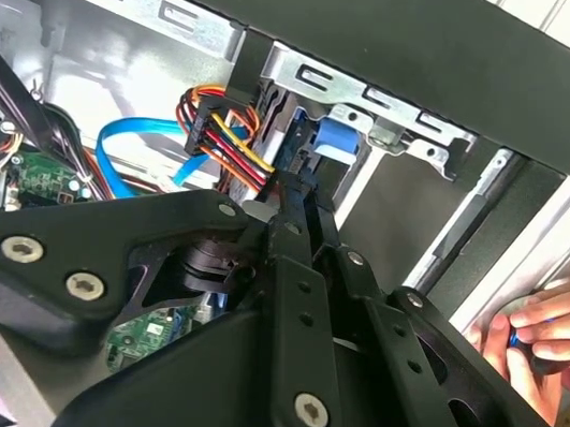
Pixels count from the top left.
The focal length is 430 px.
The point at (236, 322) sits 8.2 cm from the camera.
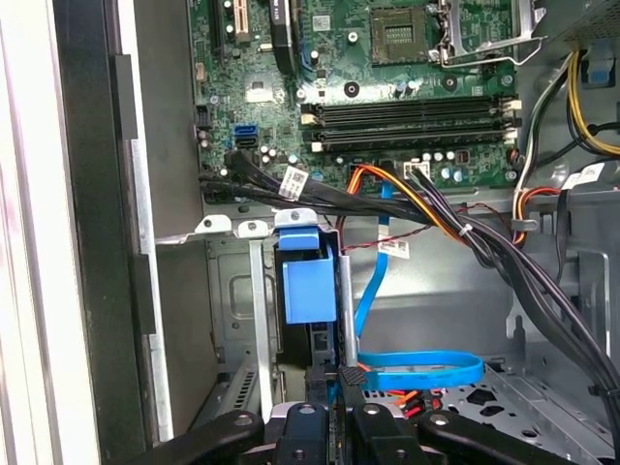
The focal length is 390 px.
The point at (406, 33) sits 29.0 cm from the camera.
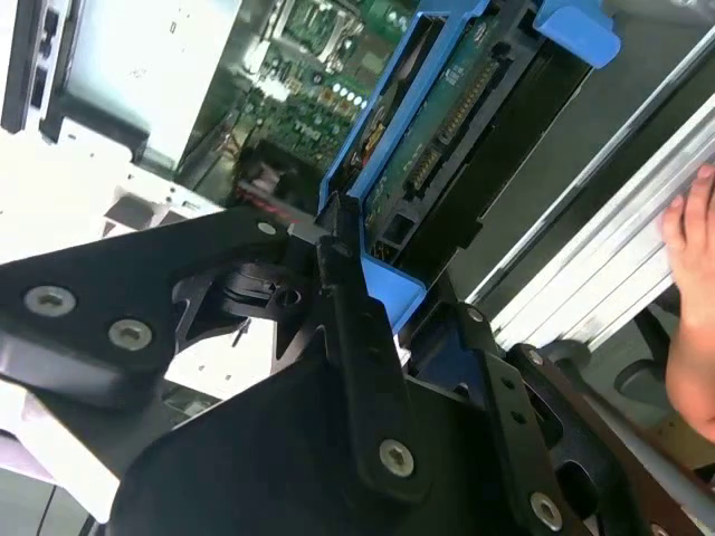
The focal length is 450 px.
The point at (694, 44) sits 25.1 cm from the camera.
